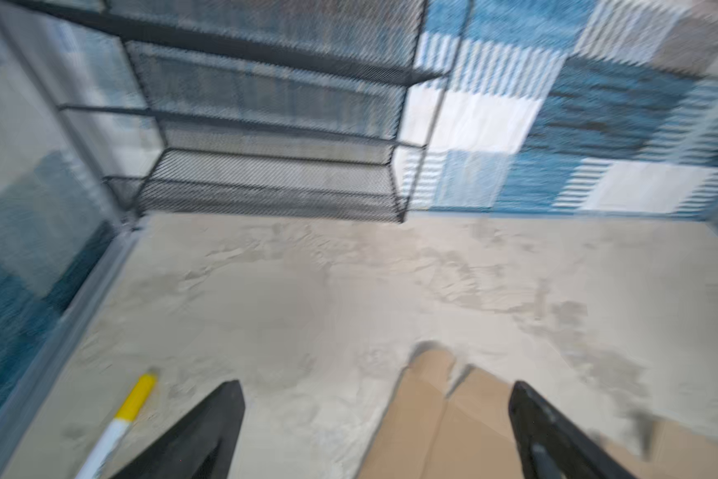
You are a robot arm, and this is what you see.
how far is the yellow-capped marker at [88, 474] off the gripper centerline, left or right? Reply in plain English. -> 0.224 m to the left.
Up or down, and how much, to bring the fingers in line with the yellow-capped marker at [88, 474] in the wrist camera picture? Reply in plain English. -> Offset is 0.162 m down.
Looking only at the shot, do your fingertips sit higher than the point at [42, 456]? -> Yes.
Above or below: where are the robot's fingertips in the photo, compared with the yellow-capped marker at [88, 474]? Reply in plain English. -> The robot's fingertips appear above the yellow-capped marker at [88, 474] in the photo.
